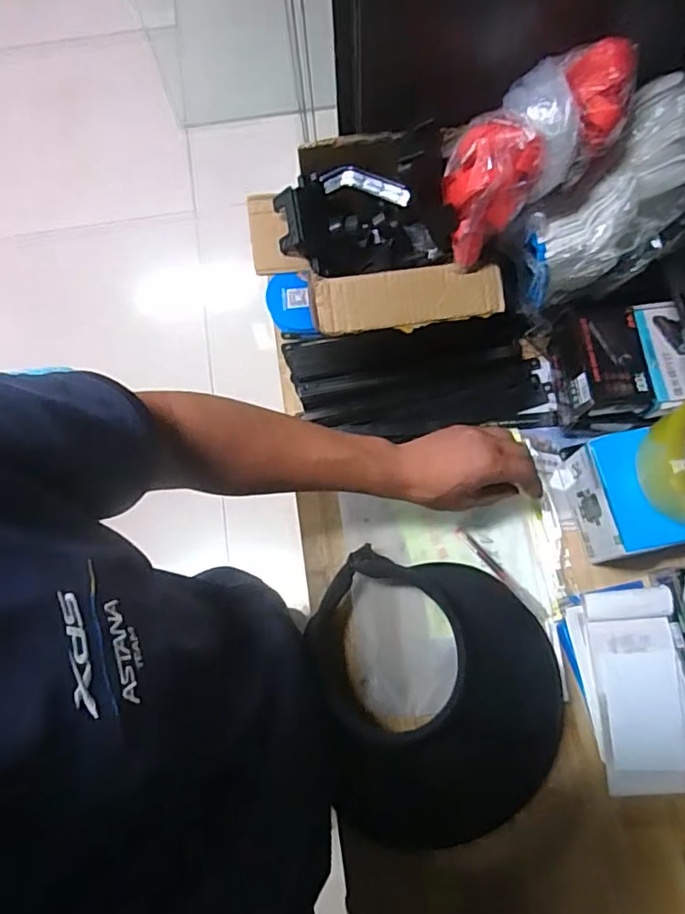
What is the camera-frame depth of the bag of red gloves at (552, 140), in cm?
51.6
